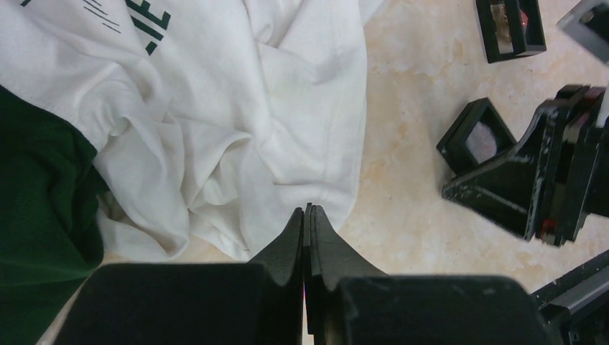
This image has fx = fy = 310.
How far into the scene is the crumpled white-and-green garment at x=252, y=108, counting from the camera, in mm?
207 mm
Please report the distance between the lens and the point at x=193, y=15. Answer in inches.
7.4 in
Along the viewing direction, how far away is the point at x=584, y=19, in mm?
163 mm
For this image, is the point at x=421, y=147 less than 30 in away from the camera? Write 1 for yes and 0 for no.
1
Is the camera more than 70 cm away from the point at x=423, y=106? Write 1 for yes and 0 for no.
0
